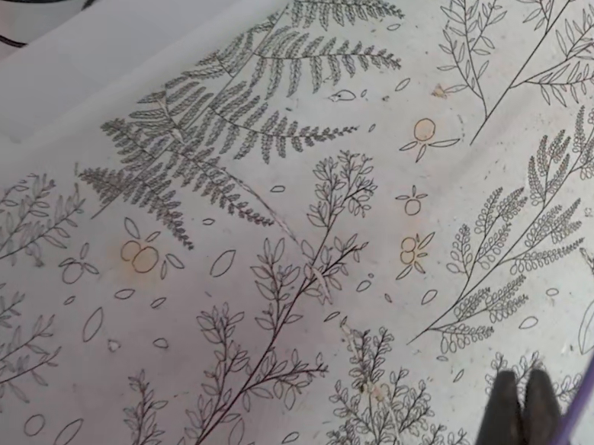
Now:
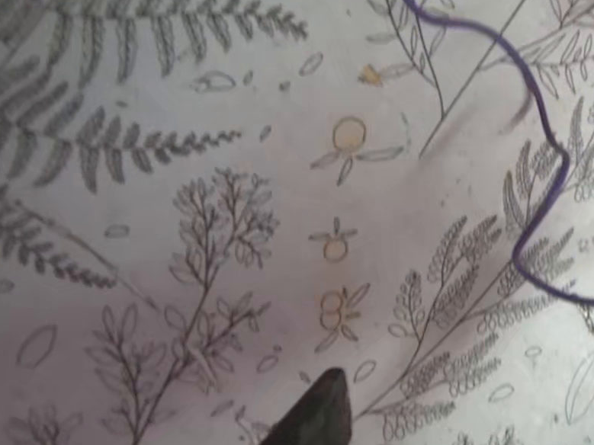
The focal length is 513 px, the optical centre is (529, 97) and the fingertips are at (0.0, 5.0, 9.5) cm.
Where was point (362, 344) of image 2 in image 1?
[428, 277]
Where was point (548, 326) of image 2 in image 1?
[563, 272]
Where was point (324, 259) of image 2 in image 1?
[405, 213]
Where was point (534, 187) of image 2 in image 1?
[550, 168]
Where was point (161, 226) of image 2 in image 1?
[304, 186]
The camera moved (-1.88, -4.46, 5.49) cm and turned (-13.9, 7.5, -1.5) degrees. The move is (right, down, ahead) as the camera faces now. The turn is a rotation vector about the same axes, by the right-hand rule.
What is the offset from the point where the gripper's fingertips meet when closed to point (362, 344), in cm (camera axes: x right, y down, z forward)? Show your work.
Same point in image 1: (428, 277)
Lens distortion: small
Corrected for the turn = (428, 277) rotated by (13.9, -7.5, 1.5) degrees = (360, 146)
Parallax in y = 146 - 344 = -198 px
Pixels from centre = 146 - 97 = 49 px
Depth = (focal length × move down - pixels from centre × move ahead) / parallax = (513 × (-4.46) - 49 × 5.49) / (-198) = (-2287.98 - 269.01) / (-198) = -2556.99 / (-198) = 12.9 cm
Right of the camera ≈ -4.2 cm
Down from the camera ≈ 5.8 cm
Offset = (right, down, depth) - fingertips = (-4.2, 5.8, 12.9) - (0.0, 5.0, 9.5) = (-4.2, 0.8, 3.4) cm
Between the fingers? no
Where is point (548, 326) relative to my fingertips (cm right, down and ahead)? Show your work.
Same point in image 1: (563, 272)
Lens distortion: small
Corrected for the turn = (563, 272) rotated by (13.9, -7.5, 1.5) degrees = (493, 141)
Parallax in y = 141 - 326 = -185 px
Pixels from centre = 141 - 97 = 44 px
Depth = (focal length × move down - pixels from centre × move ahead) / parallax = (513 × (-4.46) - 44 × 5.49) / (-185) = (-2287.98 - 241.56) / (-185) = -2529.54 / (-185) = 13.7 cm
Right of the camera ≈ 0.5 cm
Down from the camera ≈ 5.7 cm
Offset = (right, down, depth) - fingertips = (0.5, 5.7, 13.7) - (0.0, 5.0, 9.5) = (0.5, 0.7, 4.2) cm
Between the fingers? no
